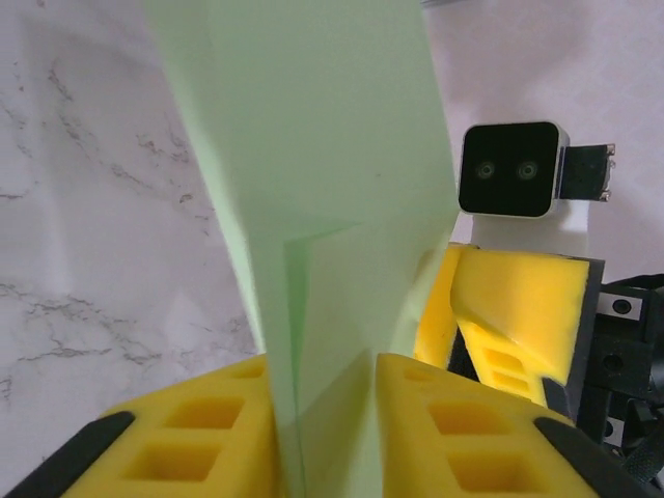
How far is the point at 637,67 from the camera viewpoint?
1.946ft

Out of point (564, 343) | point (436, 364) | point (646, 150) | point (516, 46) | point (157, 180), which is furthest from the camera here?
point (516, 46)

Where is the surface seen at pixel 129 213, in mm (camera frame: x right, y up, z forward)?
(-116, 20, 233)

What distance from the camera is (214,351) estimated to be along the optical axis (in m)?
0.30

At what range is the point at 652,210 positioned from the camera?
0.58 m

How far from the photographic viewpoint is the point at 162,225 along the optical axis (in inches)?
10.18

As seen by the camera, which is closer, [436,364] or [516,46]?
[436,364]

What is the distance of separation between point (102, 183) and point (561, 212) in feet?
0.74

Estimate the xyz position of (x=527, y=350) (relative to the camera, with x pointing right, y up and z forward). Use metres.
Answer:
(0.051, -0.027, 0.104)

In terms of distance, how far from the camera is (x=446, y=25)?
0.68 m

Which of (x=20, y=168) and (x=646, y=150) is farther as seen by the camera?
(x=646, y=150)

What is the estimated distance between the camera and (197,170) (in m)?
0.30

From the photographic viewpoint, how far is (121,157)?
23.0cm

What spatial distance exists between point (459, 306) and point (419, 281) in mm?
14

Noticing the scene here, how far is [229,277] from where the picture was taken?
0.33 metres

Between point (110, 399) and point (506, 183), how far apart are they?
0.23 meters
